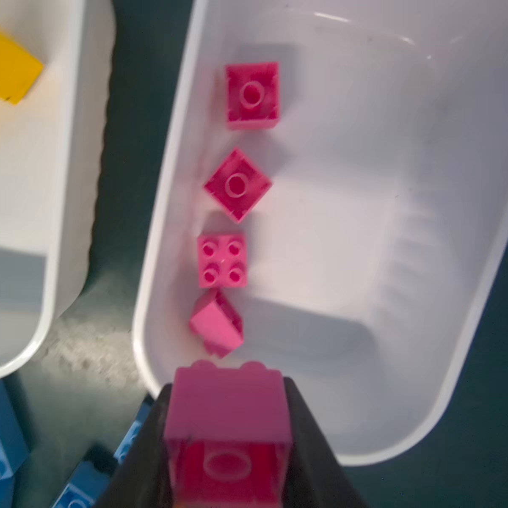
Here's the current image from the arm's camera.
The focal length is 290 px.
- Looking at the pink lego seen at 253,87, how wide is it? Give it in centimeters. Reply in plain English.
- 3.1 centimetres, roughly.
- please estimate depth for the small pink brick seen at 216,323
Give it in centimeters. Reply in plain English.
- Somewhere near 17.8 centimetres.
